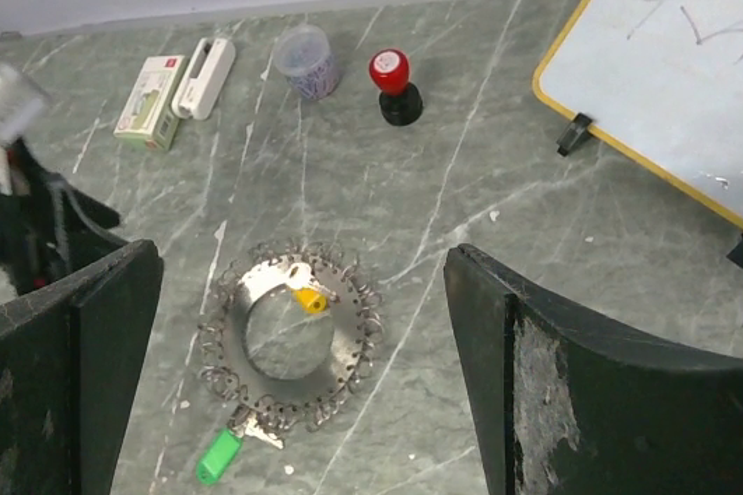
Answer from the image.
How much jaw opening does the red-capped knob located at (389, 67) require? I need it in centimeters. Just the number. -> 3.8
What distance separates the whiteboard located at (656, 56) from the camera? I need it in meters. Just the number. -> 0.421
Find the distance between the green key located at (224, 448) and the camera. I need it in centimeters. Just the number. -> 45.2
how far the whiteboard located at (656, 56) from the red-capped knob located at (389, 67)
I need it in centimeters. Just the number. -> 21.0
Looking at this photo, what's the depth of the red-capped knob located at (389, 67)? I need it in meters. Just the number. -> 0.487
